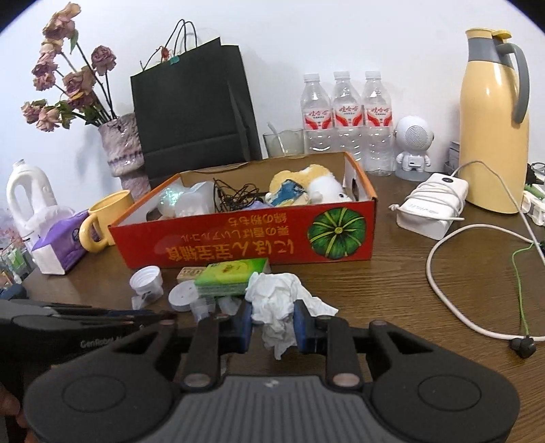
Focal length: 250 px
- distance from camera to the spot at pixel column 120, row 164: 52.3 cm
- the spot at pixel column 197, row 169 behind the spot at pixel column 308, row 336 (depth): 41.1 cm
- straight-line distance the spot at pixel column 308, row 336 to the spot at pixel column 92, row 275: 38.4 cm
